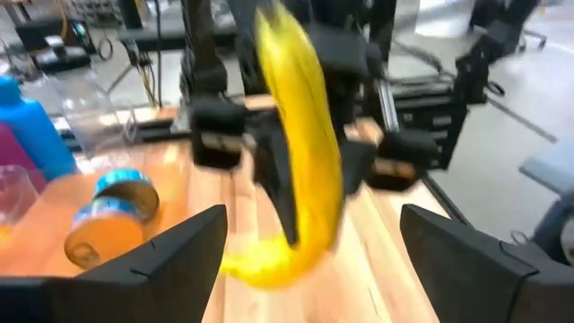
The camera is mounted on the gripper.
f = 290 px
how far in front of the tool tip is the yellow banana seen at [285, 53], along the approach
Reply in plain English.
I'd say 25 millimeters.
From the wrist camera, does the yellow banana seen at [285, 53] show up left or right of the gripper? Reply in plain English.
Confirmed: left.
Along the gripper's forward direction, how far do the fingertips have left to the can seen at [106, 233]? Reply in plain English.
Close to 201 millimeters.
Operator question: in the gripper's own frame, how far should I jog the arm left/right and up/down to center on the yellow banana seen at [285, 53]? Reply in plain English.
Move the gripper 12 millimeters left and 57 millimeters up.
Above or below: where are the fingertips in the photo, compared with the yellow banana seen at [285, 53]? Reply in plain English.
The fingertips appear below the yellow banana seen at [285, 53] in the photo.
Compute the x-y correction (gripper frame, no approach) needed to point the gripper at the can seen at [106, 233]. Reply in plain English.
The in-plane displacement from the gripper axis to the can seen at [106, 233] amounts to 233 millimeters left and 142 millimeters down.
